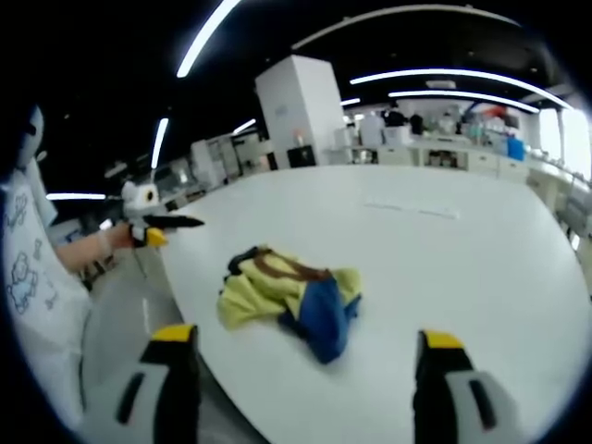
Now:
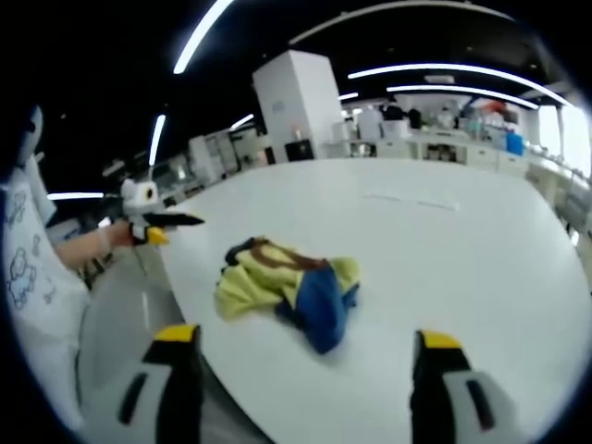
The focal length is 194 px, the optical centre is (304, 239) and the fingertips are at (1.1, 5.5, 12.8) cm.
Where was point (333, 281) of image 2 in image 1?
[335, 292]
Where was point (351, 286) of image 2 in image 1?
[353, 298]
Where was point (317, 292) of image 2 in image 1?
[320, 303]
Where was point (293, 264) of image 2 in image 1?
[296, 274]
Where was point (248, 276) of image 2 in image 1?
[251, 285]
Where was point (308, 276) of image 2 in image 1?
[311, 287]
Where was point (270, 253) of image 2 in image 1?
[273, 263]
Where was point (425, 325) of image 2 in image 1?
[427, 326]
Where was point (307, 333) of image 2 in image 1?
[310, 343]
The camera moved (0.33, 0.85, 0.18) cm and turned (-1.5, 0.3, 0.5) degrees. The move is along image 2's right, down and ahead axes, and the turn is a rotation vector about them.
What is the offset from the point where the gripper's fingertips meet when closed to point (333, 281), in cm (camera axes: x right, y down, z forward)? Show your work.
Same point in image 1: (335, 292)
Lens distortion: small
Without the rotation = (335, 292) rotated by (1.5, -0.3, -0.5) degrees = (334, 286)
Disparity in y = 286 − 281 = 5 px, too small to triangulate
Estimated depth ≈ 25.7 cm
Right of the camera = (x − centre x) × depth ÷ focal length = (333 − 304) × 25.7 ÷ 194 = 3.8 cm
Down from the camera = (y − centre y) × depth ÷ focal length = (281 − 239) × 25.7 ÷ 194 = 5.6 cm
Offset = (right, down, depth) − fingertips = (3.8, 5.6, 25.7) − (1.1, 5.5, 12.8) = (2.7, 0.1, 12.9) cm
If I closed now, would that point be between the fingertips? no
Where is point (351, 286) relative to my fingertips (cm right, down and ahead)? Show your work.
Same point in image 1: (353, 298)
Lens distortion: small
Without the rotation = (353, 298) rotated by (1.5, -0.3, -0.5) degrees = (352, 292)
Disparity in y = 292 − 286 = 6 px, too small to triangulate
Estimated depth ≈ 26.0 cm
Right of the camera ≈ 6.5 cm
Down from the camera ≈ 6.6 cm
Offset = (right, down, depth) − fingertips = (6.5, 6.6, 26.0) − (1.1, 5.5, 12.8) = (5.4, 1.1, 13.2) cm
If I closed now, would that point be between the fingertips? no
